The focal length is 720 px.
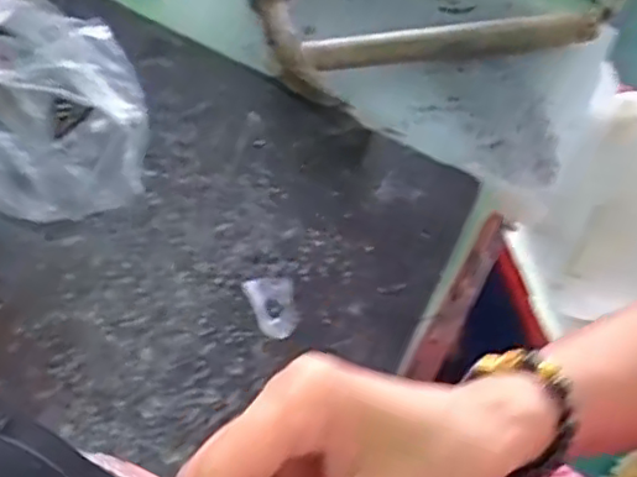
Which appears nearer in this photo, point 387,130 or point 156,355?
point 156,355

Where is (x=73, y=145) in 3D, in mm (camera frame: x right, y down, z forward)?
(-145, -55, 423)

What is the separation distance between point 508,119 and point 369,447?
32.2cm

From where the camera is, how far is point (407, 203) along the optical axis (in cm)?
44.6

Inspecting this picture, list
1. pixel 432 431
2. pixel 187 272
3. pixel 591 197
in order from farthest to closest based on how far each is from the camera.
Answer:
pixel 591 197 > pixel 187 272 > pixel 432 431

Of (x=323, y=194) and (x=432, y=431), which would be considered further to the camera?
(x=323, y=194)

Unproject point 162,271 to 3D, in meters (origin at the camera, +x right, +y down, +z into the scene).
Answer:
(-0.085, 0.018, 0.390)

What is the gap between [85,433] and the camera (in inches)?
13.27

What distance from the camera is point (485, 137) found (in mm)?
485

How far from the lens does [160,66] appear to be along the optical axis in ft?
1.53

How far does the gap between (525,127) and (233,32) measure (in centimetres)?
21.2

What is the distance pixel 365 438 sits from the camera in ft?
0.76

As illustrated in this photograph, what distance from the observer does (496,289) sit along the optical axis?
2.340ft

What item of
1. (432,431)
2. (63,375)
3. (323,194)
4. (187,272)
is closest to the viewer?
(432,431)

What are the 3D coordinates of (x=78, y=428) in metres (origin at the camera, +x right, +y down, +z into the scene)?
(-0.113, 0.090, 0.338)

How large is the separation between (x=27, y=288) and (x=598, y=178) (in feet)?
2.13

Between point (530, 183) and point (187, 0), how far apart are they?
27.3 cm

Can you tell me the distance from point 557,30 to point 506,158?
0.13m

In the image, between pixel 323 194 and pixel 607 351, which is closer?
pixel 607 351

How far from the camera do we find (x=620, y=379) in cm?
30.9

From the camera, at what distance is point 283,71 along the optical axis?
462mm

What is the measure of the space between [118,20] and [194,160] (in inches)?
4.78

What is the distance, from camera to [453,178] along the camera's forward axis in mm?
461
